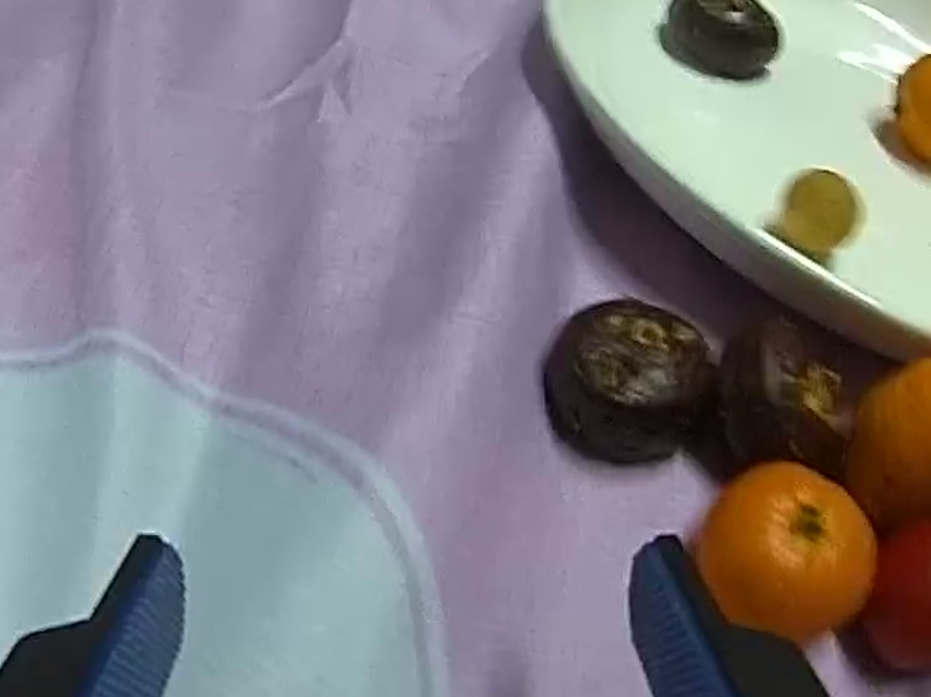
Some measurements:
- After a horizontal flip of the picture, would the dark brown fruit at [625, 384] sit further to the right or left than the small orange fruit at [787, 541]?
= right
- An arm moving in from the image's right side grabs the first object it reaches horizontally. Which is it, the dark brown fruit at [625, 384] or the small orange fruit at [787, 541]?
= the small orange fruit
